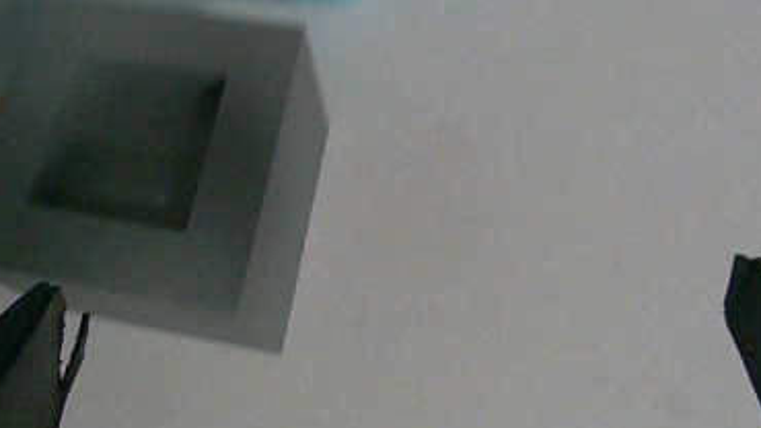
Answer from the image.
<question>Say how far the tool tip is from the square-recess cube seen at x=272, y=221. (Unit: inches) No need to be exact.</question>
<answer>Approximately 6 in.</answer>
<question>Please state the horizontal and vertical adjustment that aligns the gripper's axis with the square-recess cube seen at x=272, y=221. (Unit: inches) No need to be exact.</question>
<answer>1 in left, 3 in down.</answer>
